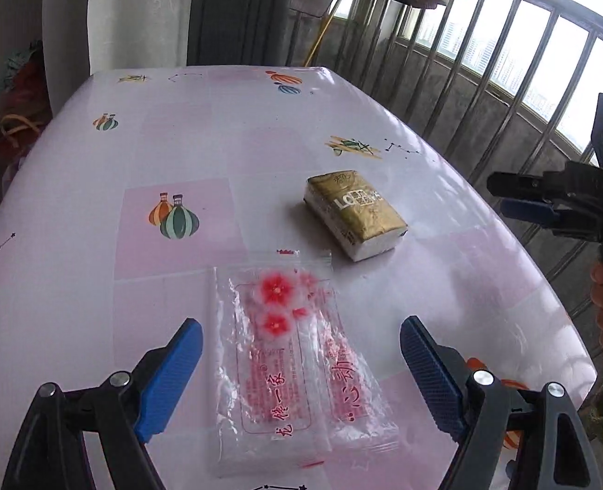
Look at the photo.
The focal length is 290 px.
**Given the surface at (270, 87) and the pink patterned table at (69, 193), return the one farther from the camera.**
surface at (270, 87)

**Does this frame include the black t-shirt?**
no

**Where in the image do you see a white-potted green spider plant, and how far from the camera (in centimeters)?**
no white-potted green spider plant in this image

**Is the metal railing at (500, 44) nearer the camera than the surface at (229, 265), or is it the reverse?**
surface at (229, 265)

**Does the photo show a gold tissue pack?**
yes

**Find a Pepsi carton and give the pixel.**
not in view

